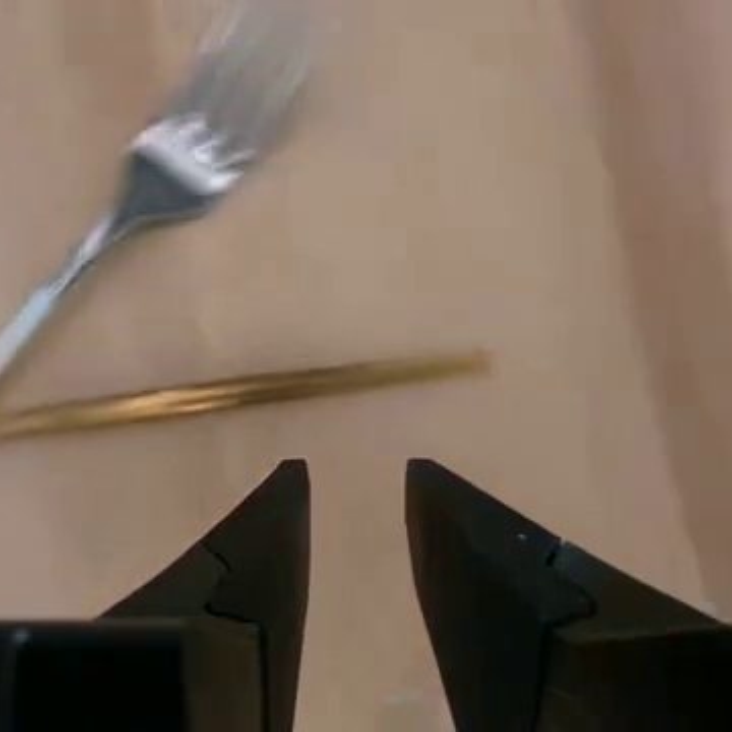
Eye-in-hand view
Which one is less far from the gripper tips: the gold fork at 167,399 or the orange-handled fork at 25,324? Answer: gold fork
